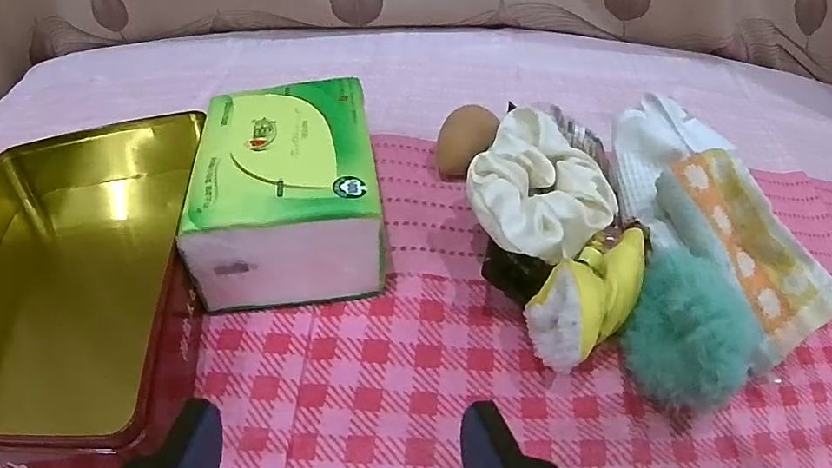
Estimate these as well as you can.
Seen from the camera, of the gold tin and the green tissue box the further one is the gold tin.
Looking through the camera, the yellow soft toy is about 21 cm away.
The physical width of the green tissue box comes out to 9 cm.
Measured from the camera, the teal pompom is 19 cm away.
